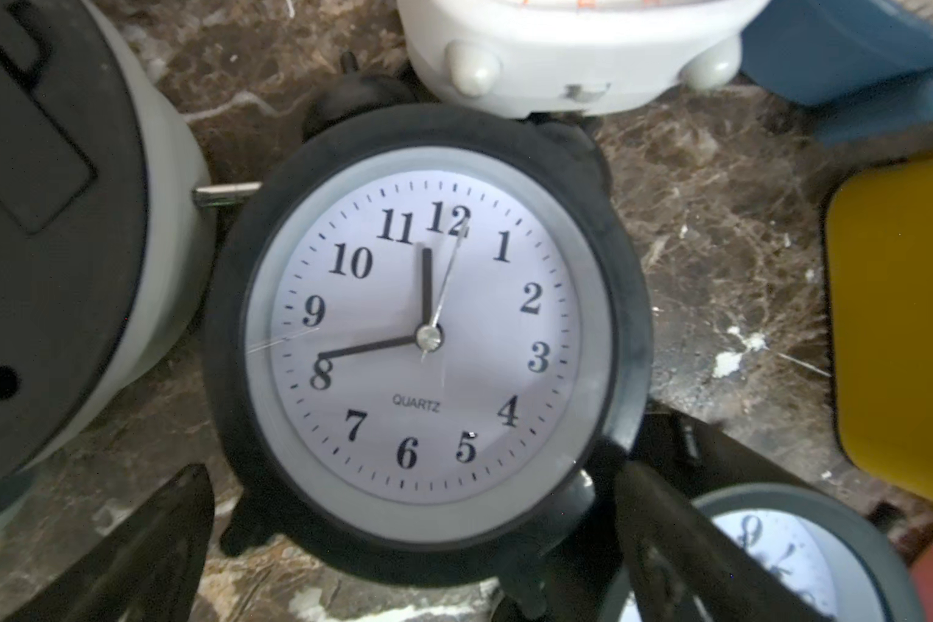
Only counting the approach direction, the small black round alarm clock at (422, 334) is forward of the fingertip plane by 2.0 centimetres.
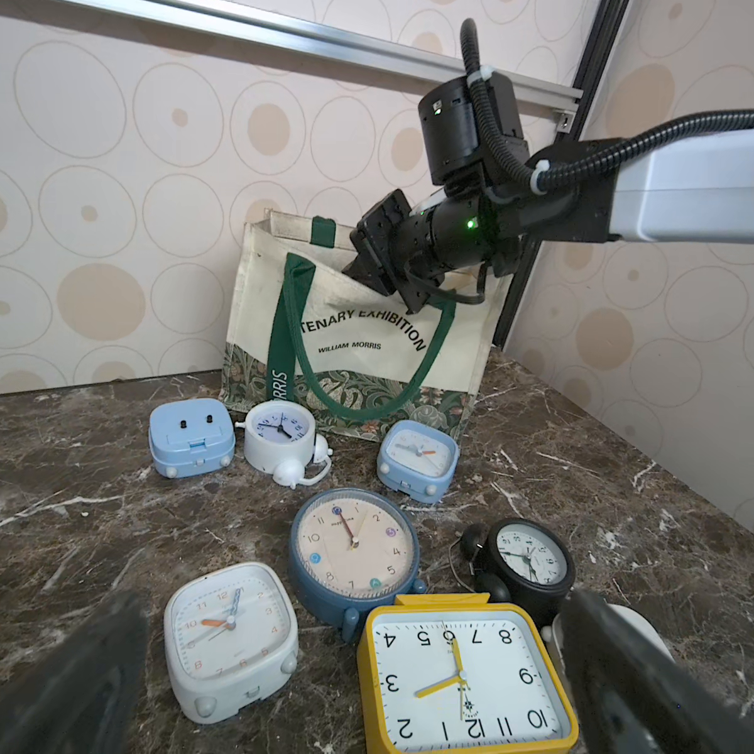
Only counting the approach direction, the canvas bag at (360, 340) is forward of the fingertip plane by 40.5 centimetres.
